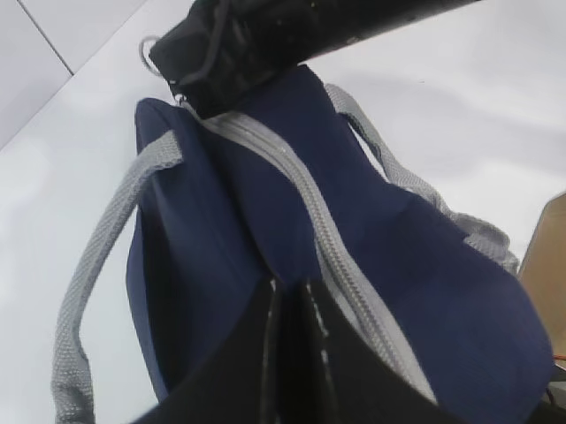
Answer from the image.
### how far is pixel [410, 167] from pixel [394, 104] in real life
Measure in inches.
About 3.5in.

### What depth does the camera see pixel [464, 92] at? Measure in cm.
About 53.4cm.

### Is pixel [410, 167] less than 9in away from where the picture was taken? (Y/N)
N.

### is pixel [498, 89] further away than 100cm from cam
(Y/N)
N.

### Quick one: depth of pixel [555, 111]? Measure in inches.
About 20.2in.

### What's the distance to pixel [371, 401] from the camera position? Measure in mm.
About 66mm.

